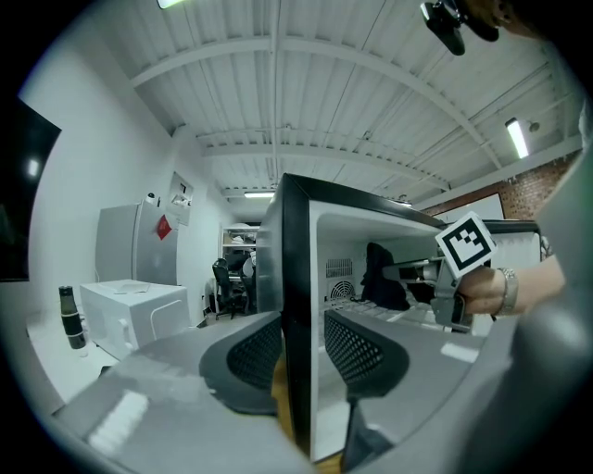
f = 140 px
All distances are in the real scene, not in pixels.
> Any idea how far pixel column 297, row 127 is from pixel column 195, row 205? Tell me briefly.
Just about 1.96 m.
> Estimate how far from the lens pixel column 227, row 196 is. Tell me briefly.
Looks like 3.43 m.
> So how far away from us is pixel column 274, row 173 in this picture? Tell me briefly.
Maybe 2.78 m.
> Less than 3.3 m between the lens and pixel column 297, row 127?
Yes.
